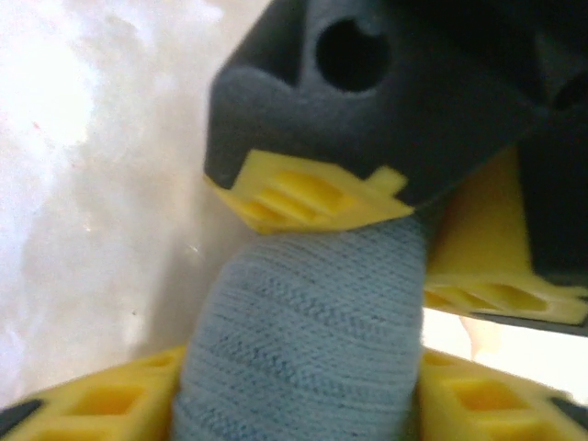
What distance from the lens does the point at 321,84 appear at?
0.113 ft

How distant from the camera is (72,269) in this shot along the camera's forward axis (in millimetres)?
83

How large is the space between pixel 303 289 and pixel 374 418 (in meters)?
0.026

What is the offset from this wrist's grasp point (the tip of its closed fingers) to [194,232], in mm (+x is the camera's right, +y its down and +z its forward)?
(-28, -33, 5)

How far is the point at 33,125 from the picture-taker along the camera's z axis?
83 millimetres

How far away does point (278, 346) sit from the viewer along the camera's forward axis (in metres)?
0.061

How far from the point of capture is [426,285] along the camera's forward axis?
70 millimetres

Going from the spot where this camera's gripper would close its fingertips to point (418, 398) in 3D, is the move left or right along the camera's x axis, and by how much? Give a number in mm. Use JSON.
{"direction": "right", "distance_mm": 24}

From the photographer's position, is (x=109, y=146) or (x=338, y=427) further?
(x=109, y=146)

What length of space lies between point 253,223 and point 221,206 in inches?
1.29

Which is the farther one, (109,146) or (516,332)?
(516,332)

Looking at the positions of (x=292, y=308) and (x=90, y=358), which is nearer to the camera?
(x=292, y=308)

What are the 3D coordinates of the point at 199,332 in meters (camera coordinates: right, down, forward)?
(-0.019, 0.021, 0.071)

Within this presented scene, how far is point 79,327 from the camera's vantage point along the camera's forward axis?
0.083 metres

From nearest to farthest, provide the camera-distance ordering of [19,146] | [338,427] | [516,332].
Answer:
[338,427] → [19,146] → [516,332]

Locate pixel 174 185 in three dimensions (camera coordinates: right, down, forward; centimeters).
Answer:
(-3.2, -1.1, 9.7)

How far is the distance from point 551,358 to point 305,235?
0.606 feet

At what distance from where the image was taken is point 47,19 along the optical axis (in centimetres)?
8.7

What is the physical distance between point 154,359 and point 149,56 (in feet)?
0.258

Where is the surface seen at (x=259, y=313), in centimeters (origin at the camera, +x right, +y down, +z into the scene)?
(-0.6, 1.6, 6.4)

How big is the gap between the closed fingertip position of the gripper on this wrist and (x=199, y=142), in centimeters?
6.5

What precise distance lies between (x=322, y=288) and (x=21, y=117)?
0.079 meters

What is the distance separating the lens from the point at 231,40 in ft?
0.366

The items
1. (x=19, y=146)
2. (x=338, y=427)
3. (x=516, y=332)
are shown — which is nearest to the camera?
(x=338, y=427)

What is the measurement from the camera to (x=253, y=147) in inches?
1.70

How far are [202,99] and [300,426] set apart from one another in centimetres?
8.7

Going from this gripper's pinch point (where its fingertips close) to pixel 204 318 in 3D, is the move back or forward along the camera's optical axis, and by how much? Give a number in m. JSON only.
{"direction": "back", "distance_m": 0.021}
